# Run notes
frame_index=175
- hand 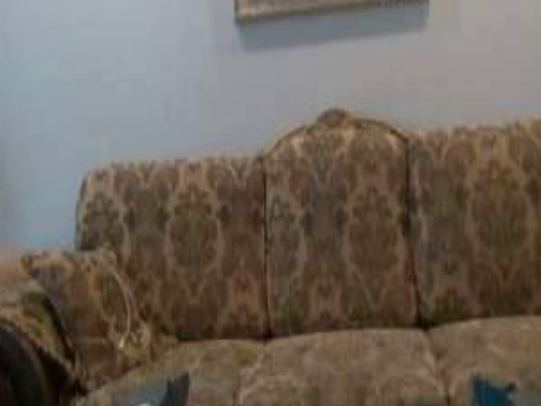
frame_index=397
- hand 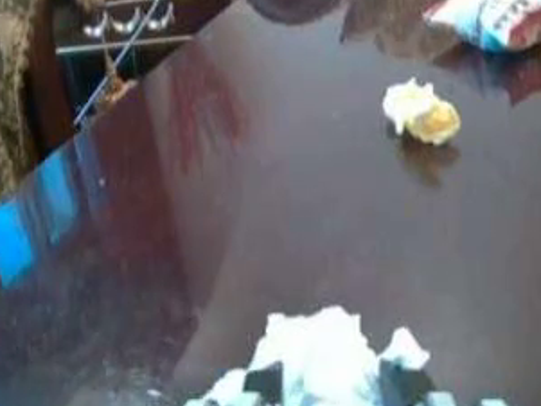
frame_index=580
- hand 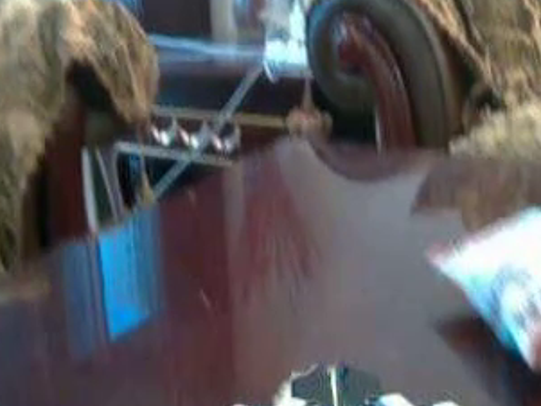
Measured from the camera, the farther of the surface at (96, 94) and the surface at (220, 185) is the surface at (96, 94).
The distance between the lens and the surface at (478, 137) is 1.02 metres.
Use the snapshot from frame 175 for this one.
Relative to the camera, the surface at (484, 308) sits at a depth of 1.93 metres.
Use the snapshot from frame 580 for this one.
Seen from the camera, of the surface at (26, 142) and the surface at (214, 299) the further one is the surface at (26, 142).
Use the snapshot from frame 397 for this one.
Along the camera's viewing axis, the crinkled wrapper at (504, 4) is 0.46 metres out.
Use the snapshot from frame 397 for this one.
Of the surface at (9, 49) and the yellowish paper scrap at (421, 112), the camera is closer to the yellowish paper scrap at (421, 112).
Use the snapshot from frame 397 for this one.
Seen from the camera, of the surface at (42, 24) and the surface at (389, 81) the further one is the surface at (42, 24).
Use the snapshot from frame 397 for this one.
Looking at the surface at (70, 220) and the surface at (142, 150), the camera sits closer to the surface at (70, 220).
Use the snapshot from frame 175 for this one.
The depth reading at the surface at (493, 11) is 2.25 metres.
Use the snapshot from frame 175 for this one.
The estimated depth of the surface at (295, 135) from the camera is 2.26 metres.
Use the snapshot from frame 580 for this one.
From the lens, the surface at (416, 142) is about 1.10 metres away.
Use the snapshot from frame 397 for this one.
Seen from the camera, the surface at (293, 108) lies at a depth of 0.46 metres.
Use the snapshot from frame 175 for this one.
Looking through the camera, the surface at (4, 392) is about 1.66 metres away.
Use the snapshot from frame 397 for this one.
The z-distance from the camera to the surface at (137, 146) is 0.46 metres.
